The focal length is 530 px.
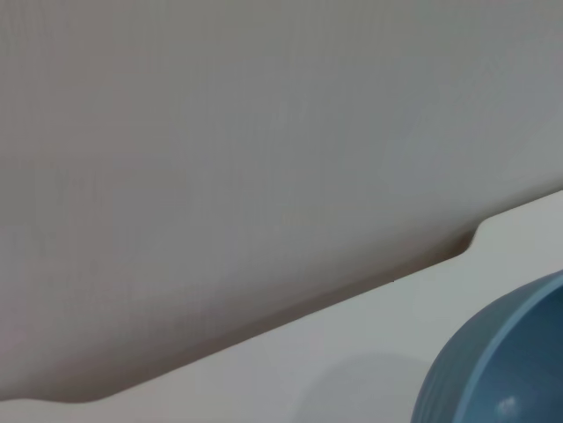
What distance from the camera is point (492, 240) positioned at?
1.503 feet

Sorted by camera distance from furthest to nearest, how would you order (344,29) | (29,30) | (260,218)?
(260,218) > (344,29) > (29,30)

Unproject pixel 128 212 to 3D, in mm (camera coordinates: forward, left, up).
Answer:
(285, 78, 1)

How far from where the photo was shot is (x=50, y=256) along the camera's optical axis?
28.0 cm

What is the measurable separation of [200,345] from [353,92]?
0.713ft

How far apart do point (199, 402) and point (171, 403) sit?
0.017m

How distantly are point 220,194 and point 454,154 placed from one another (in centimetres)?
18.9

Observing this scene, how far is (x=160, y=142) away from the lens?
264mm

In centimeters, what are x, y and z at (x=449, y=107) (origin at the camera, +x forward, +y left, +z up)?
(35.5, -11.4, 7.0)

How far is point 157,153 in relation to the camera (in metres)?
0.268

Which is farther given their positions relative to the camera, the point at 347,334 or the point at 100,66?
the point at 347,334

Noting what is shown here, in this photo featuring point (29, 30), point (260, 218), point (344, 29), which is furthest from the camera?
point (260, 218)

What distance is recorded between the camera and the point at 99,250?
0.293 meters

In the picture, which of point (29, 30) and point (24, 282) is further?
point (24, 282)

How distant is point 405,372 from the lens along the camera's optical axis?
356mm

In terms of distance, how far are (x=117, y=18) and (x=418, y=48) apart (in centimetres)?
16.9

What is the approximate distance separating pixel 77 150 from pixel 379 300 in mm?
246

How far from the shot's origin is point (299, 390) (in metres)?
0.339

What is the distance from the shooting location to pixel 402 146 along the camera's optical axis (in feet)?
1.181

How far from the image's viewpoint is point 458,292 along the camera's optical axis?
41.2cm

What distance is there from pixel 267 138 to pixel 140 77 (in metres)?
0.083

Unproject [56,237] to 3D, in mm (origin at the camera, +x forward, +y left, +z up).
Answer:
(273, 111, -12)
